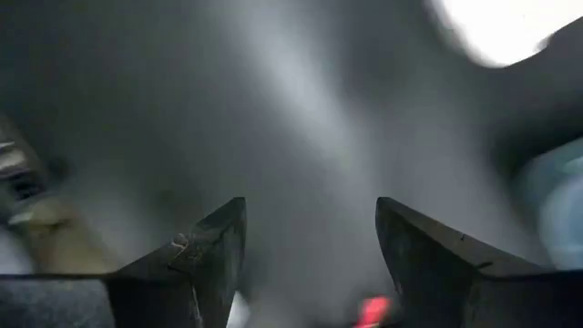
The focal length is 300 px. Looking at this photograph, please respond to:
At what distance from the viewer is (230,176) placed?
36.1cm

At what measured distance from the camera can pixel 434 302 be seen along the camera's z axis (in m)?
0.073

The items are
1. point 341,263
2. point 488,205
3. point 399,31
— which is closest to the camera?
point 399,31

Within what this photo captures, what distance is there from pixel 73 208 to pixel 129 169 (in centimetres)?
13.1

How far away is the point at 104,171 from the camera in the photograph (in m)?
0.400

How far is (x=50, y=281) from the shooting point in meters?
0.035

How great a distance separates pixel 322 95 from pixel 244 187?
14.3cm

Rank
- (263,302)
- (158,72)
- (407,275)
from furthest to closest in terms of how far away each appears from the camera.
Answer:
(263,302)
(158,72)
(407,275)

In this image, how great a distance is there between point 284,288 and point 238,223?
344 mm

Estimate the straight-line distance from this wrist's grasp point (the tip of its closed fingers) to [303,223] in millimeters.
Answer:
257

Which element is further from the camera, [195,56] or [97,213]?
[97,213]

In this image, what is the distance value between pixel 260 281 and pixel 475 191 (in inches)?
11.22

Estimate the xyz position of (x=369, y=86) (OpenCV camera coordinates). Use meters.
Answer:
(0.078, -0.076, 0.294)

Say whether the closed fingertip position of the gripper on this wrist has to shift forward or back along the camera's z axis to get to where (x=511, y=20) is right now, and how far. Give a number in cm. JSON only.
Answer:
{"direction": "forward", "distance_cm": 8.6}

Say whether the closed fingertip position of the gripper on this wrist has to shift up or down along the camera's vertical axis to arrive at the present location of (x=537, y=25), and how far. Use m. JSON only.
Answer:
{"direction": "up", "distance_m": 0.113}

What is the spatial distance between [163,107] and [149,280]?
335 millimetres

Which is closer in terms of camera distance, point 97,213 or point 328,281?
point 328,281

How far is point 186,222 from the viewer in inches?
15.71

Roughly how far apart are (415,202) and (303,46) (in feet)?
0.665

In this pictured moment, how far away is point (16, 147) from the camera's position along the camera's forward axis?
41.9cm

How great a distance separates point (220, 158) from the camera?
356mm

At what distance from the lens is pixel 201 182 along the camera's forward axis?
373 millimetres

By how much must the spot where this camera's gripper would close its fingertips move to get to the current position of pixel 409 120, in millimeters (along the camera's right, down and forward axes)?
(109, -61, 187)

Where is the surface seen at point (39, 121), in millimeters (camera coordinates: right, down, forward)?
(-337, -56, 396)

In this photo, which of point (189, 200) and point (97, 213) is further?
point (97, 213)

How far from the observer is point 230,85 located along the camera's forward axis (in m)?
0.323

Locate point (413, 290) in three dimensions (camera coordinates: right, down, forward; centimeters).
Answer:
(3.4, 3.6, 8.3)
